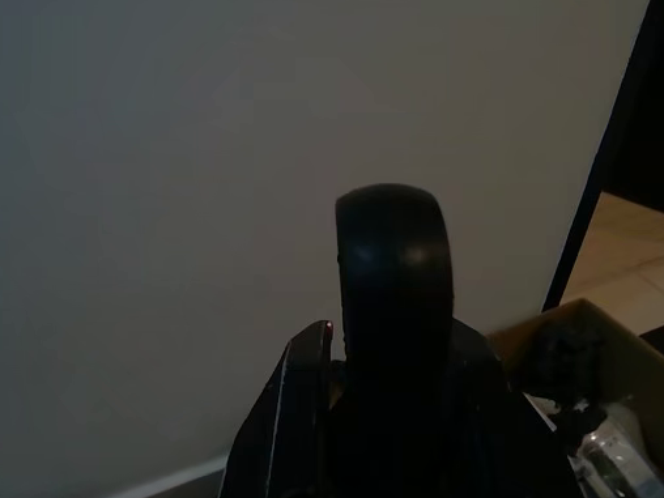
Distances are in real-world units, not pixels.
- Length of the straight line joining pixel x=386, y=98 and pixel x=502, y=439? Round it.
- From pixel x=386, y=98 to pixel x=502, y=439 it is 42cm.
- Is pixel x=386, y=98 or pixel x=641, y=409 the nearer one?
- Out of pixel x=386, y=98 and pixel x=641, y=409, closest to the camera is pixel x=386, y=98.
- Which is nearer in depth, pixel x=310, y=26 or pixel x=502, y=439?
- Between pixel x=502, y=439 and pixel x=310, y=26, the nearer to the camera turns out to be pixel x=502, y=439.
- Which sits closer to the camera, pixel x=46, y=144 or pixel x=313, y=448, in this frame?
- When pixel x=46, y=144 and pixel x=313, y=448 are compared by distance to the camera, the closer is pixel x=313, y=448.
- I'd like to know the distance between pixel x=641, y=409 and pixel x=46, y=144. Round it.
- The vector from pixel x=641, y=409 to pixel x=46, y=144 has a length of 80cm.
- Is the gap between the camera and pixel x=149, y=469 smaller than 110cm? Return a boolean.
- True
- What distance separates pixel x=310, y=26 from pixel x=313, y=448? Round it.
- Between pixel x=310, y=26 and pixel x=313, y=448, the distance is 38cm.
